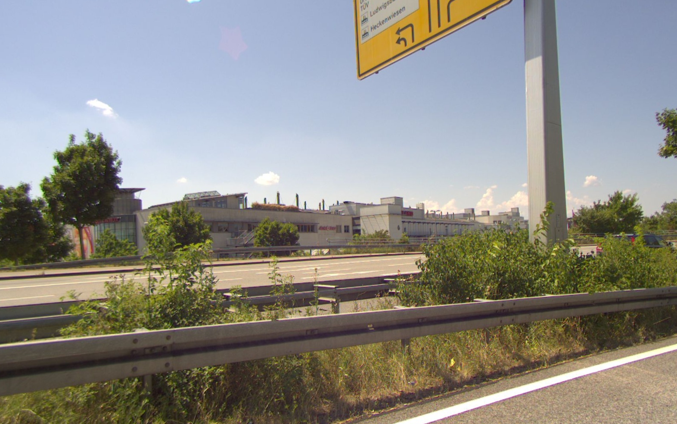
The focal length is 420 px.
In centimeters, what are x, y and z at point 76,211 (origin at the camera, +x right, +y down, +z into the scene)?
(-1553, 0, 2481)

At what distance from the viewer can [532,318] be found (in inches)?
228

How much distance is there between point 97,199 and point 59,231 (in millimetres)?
16763

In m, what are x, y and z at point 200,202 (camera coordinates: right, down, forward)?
(-25.89, -1.60, 78.92)

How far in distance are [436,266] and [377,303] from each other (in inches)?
41.4

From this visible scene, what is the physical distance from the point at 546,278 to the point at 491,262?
108 cm

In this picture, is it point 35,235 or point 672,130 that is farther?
point 35,235

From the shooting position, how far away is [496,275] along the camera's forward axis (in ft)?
20.9

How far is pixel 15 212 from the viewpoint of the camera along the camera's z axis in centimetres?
2896

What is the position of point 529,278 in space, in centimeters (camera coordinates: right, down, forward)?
(287, 97, 641)

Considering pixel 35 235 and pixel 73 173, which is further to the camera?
pixel 35 235

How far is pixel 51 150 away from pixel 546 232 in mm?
27247

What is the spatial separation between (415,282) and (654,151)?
15204 millimetres

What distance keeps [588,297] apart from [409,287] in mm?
2838

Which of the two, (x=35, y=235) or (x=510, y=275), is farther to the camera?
(x=35, y=235)

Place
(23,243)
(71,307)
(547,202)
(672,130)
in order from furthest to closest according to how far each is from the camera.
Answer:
1. (23,243)
2. (672,130)
3. (71,307)
4. (547,202)

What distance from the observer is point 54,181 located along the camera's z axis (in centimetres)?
2445

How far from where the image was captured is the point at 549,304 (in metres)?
5.62

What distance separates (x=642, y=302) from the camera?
6.87 metres

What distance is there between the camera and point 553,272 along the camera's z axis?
6.34 metres

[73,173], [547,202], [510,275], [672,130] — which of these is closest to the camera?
[510,275]

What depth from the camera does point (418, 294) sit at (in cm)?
618

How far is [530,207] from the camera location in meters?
7.53
